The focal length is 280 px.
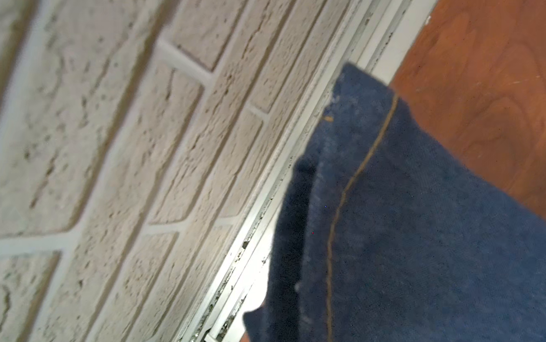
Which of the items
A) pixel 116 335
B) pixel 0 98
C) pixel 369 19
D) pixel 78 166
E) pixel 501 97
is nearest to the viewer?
pixel 0 98

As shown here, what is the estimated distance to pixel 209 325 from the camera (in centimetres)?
32.9

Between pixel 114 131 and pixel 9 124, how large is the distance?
0.042 metres

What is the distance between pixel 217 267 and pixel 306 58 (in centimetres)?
24.7

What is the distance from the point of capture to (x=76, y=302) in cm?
19.7

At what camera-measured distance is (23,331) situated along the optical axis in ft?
0.575

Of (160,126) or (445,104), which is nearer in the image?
(160,126)

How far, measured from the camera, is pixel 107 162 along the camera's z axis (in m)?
0.167

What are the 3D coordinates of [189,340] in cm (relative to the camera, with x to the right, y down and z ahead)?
(-10.1, 19.5, 33.9)

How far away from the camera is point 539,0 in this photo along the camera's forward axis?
0.213 m

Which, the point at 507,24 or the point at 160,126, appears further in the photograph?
the point at 507,24

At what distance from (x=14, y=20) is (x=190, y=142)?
10.6 centimetres

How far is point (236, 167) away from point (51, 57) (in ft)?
0.536

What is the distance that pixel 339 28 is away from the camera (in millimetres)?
302

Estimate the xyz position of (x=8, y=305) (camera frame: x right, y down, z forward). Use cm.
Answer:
(-14.0, 6.8, 16.0)

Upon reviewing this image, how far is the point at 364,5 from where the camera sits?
30.3cm

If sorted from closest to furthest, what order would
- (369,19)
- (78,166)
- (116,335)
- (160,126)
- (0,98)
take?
(0,98) → (78,166) → (160,126) → (116,335) → (369,19)

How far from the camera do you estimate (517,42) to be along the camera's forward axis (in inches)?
8.48

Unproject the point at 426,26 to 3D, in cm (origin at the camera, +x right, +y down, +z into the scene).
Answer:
(13.8, -11.9, 24.8)

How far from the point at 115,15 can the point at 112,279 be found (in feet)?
0.545

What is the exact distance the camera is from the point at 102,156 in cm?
16.3

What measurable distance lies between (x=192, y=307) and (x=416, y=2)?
0.398 metres

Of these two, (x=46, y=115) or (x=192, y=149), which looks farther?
(x=192, y=149)
